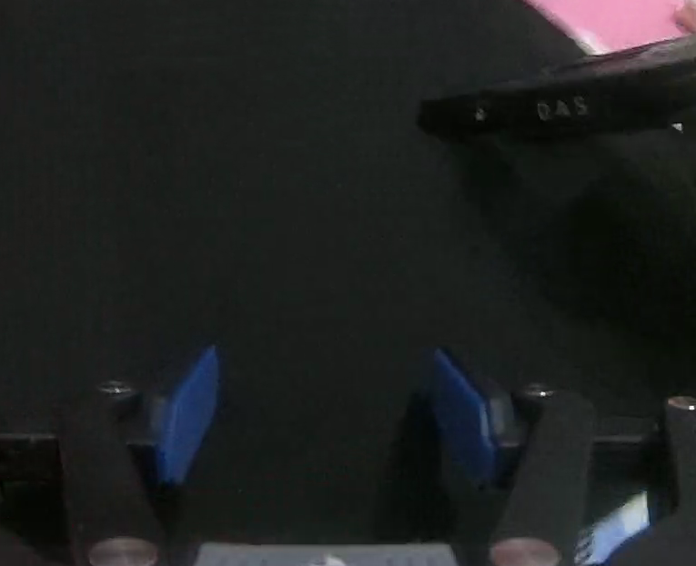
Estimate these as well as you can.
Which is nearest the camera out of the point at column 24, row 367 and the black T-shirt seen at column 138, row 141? The point at column 24, row 367 is nearer.
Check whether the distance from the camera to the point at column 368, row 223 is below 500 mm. Yes.
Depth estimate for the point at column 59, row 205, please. That's 182 mm.
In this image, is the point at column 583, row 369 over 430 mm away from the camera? No.
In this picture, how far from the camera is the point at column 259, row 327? Estimated at 177 mm.
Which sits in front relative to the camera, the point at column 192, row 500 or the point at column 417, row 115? The point at column 192, row 500, by the look of it.
